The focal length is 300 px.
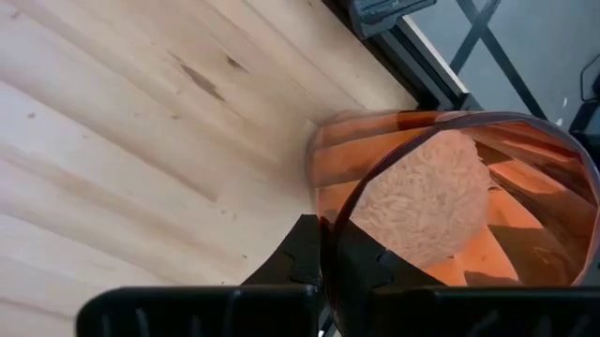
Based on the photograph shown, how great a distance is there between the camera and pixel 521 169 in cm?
13.8

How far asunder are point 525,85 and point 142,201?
7.242 feet

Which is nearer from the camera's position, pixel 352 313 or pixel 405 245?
pixel 352 313

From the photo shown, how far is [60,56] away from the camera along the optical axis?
0.135 m

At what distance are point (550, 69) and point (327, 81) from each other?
2.343 m

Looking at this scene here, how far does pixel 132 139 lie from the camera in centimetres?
15.2

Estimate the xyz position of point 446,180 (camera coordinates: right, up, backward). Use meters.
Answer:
(0.071, -0.005, -0.144)

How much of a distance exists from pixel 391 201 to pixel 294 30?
0.385 ft

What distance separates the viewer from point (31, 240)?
13.8 centimetres

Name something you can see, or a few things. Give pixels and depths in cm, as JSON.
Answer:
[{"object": "copper-orange cup", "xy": [441, 196], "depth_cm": 14.5}]

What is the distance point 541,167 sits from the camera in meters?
0.134

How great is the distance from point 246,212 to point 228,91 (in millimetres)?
71

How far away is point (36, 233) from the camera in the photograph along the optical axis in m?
0.139

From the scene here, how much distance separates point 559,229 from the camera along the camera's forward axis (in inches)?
5.24

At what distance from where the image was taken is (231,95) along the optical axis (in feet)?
0.560

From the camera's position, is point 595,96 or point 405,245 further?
point 595,96

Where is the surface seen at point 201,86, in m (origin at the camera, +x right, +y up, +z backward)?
(-0.052, 0.045, -0.163)

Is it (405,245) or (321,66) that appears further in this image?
(321,66)
